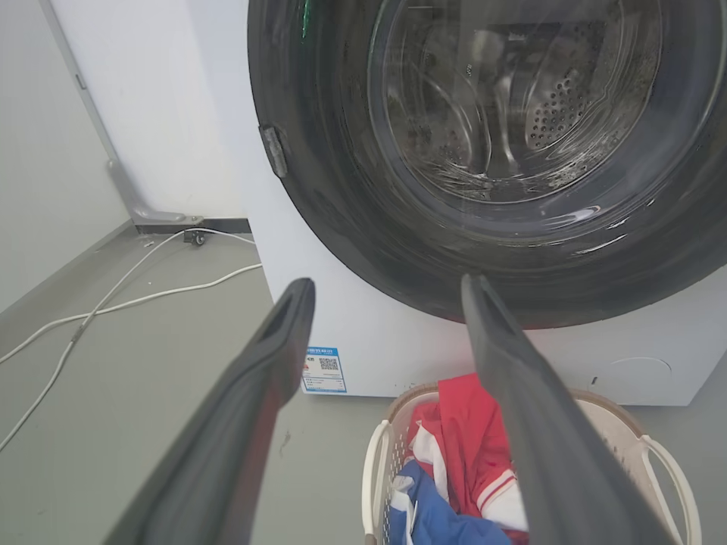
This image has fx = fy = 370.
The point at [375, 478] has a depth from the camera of 39 centimetres.
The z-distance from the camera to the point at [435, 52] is 33 centimetres.
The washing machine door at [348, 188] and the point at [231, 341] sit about 56 centimetres from each other.
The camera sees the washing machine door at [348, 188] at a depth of 36 centimetres.
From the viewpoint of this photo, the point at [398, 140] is 38 centimetres away.
